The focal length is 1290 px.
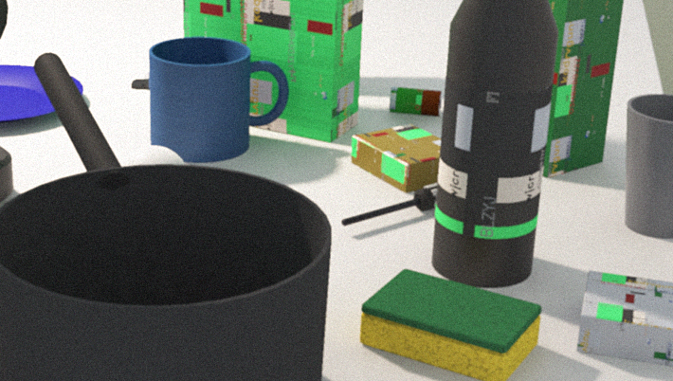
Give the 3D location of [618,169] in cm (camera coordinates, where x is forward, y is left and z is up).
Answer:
(118.0, -25.7, 1.9)

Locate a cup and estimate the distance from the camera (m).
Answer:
(665, 162), 1.009 m

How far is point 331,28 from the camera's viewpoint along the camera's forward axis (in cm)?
117.0

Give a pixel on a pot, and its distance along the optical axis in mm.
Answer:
(154,263), 858 mm

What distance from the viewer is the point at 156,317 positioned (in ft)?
2.154

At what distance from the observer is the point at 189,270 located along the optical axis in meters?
0.862

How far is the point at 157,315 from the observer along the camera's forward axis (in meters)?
0.656

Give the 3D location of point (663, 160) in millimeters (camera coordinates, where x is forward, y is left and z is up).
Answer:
(1009, -255, 23)

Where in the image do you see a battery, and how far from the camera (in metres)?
[415,101], 1.281 metres

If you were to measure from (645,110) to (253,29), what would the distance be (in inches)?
14.66

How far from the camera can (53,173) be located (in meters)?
1.115

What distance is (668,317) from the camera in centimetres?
85.5

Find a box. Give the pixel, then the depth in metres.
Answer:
(645,320), 0.850 metres

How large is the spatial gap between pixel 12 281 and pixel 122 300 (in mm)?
187

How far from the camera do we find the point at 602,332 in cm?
85.4

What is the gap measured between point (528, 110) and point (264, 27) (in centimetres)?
37.5

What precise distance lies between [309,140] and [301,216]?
0.421 m

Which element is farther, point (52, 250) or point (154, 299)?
point (154, 299)

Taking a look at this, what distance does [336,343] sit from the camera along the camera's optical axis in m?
0.861
